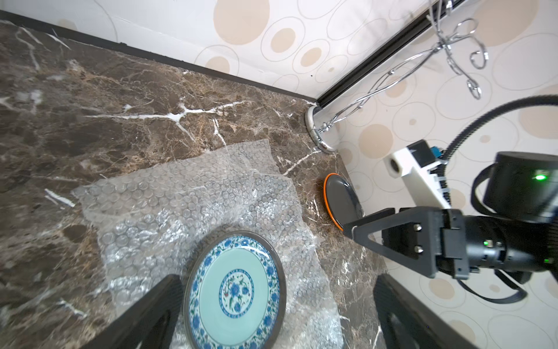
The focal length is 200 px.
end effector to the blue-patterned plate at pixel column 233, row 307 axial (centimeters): 9.4
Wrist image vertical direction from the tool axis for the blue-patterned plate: down
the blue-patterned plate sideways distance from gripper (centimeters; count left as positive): +5.7
